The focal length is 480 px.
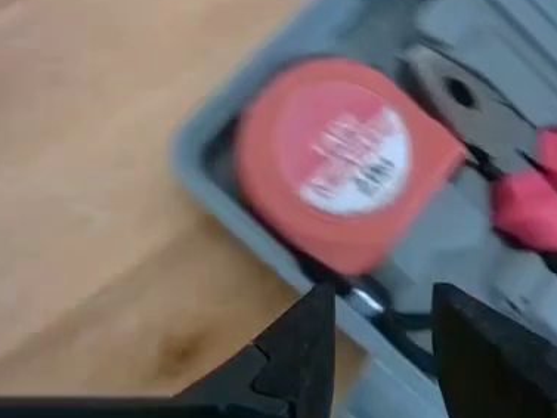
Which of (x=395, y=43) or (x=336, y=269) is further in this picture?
(x=395, y=43)

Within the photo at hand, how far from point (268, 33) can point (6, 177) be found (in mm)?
95

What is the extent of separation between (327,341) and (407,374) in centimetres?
8.3

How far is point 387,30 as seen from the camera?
0.170 metres

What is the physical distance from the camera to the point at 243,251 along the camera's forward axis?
15.6 centimetres

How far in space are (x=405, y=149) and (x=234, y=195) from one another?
0.054m

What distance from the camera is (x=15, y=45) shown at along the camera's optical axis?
156 mm

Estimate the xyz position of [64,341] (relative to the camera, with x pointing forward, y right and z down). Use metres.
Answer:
(0.144, -0.062, 0.039)

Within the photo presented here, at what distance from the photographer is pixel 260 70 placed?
6.18 inches

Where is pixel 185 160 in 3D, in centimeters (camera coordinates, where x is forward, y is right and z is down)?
(15.5, -2.9, -1.5)

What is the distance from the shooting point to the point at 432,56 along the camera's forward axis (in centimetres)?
16.4

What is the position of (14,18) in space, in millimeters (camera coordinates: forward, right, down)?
(158, -81, -59)

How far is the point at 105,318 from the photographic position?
5.79 inches

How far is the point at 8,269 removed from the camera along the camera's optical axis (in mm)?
146

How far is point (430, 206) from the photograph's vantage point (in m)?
0.150

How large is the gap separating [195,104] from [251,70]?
0.022m

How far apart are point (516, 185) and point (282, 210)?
8.1 centimetres

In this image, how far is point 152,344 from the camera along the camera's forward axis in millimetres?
148

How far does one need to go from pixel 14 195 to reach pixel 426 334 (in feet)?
0.433

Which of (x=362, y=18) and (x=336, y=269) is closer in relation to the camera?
(x=336, y=269)
